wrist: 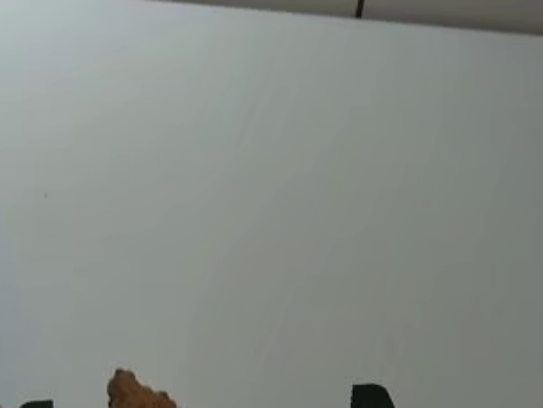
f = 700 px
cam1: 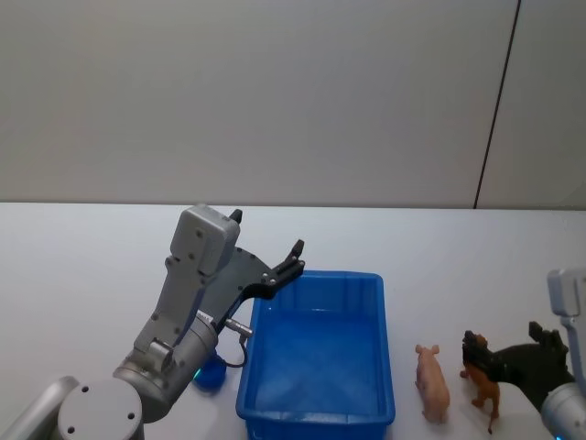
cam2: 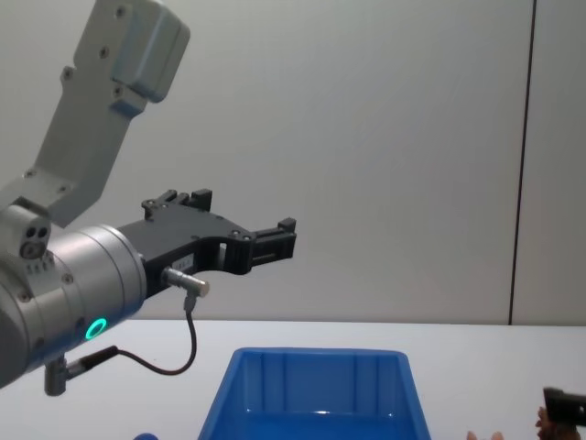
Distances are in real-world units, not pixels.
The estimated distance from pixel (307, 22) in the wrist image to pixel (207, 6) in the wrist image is 72 millimetres.
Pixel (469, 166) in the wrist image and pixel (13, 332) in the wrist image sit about 264 millimetres from each other.
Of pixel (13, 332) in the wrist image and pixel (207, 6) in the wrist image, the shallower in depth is pixel (13, 332) in the wrist image.
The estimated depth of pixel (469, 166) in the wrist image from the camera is 413 millimetres.
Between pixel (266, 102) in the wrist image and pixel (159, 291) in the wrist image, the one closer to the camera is pixel (159, 291) in the wrist image.
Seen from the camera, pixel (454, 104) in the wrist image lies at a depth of 454 millimetres.
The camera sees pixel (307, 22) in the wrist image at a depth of 500 millimetres.
